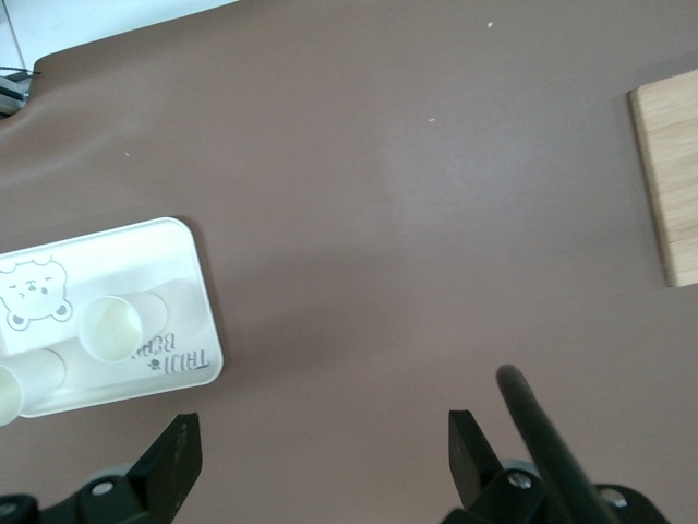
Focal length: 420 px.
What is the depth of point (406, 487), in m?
0.556
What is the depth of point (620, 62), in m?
0.485
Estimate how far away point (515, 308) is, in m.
0.523
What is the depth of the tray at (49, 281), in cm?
55.8
